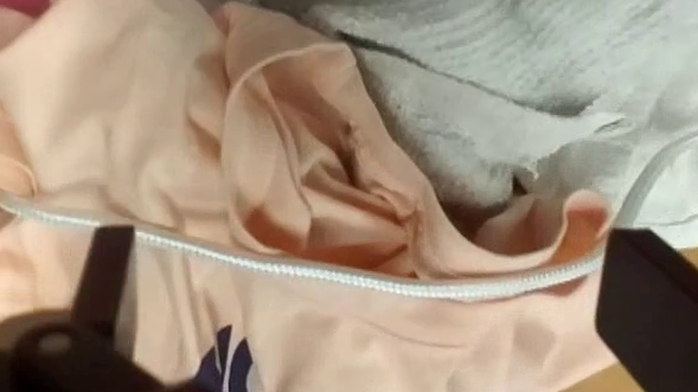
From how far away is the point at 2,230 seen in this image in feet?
1.073

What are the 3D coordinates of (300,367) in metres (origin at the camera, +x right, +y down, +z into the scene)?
(-0.018, 0.061, 0.315)

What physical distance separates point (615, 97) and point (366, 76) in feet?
0.302

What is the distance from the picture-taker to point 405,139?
0.291 m

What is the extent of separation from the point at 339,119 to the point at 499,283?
7.3 cm

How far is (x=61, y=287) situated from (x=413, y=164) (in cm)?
15.3

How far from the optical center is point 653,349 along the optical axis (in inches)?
6.00

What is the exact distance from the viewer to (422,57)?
286 millimetres

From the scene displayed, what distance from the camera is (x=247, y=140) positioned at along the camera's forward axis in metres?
0.274

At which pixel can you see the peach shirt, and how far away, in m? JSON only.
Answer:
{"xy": [145, 85], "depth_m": 0.267}

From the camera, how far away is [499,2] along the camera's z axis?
0.287 meters

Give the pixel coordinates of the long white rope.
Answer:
(371,284)

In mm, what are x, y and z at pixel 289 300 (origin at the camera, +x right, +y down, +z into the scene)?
(-21, 36, 302)

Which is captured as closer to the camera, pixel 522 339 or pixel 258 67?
pixel 258 67

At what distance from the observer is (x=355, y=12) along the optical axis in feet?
0.939

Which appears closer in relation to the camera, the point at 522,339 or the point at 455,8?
the point at 455,8

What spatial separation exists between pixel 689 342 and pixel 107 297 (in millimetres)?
88

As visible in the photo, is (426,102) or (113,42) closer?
(113,42)

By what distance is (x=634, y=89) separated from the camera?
1.080ft
